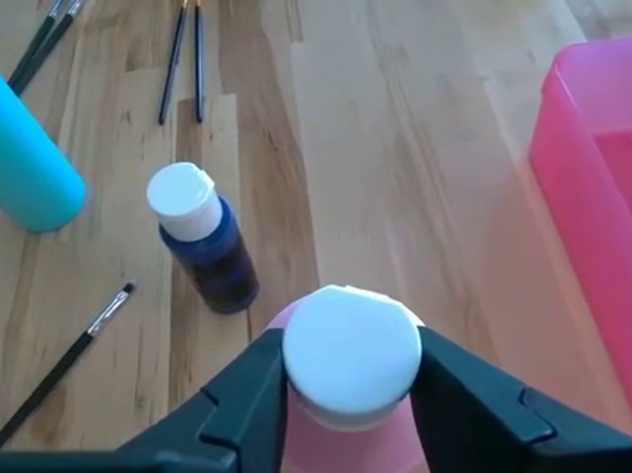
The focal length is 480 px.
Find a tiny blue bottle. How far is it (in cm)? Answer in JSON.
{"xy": [200, 232], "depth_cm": 19.9}
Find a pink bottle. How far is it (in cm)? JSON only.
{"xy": [352, 350], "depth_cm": 9.1}
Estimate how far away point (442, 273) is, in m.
0.275
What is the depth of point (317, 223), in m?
0.297
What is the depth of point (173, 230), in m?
0.197
